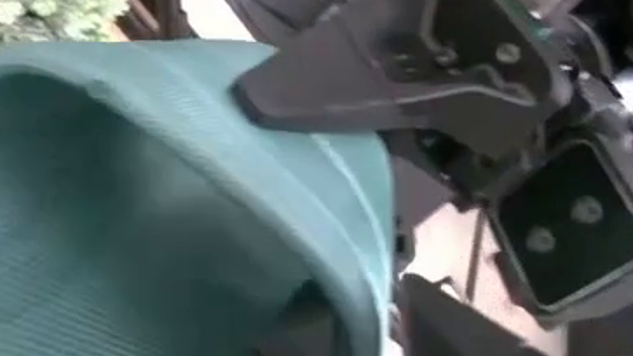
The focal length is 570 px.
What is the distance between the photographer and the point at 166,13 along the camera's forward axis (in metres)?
0.558

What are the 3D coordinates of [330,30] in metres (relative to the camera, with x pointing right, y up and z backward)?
(0.003, 0.034, -0.133)

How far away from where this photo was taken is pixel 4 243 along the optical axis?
0.404 ft

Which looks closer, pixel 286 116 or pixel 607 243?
pixel 286 116

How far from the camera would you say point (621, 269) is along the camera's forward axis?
0.151 m

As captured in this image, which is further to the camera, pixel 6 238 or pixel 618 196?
pixel 618 196

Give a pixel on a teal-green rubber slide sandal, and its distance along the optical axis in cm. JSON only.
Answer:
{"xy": [70, 238], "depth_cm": 13.4}

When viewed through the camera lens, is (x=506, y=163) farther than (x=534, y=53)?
Yes

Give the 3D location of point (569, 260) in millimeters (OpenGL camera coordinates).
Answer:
(73, -24, -161)

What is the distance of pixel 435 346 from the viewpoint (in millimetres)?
85

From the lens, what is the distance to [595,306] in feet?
0.534

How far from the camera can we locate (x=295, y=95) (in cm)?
11.6

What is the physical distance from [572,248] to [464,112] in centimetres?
5.9

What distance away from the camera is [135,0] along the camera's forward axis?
1.935 ft

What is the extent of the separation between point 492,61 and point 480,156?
2.9 cm

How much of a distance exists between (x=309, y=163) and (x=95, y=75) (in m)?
0.041

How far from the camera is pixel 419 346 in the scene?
0.303ft
